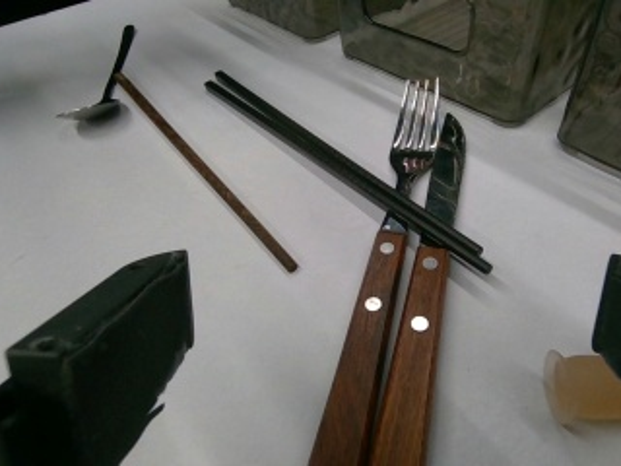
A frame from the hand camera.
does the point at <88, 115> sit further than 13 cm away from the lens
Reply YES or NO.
YES

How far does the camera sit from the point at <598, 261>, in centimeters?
15.5 cm

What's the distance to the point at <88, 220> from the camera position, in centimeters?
22.9 cm

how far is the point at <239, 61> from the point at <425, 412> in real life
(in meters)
0.290 m

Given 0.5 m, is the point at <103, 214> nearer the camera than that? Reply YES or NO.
YES

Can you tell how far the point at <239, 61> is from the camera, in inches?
12.9 in

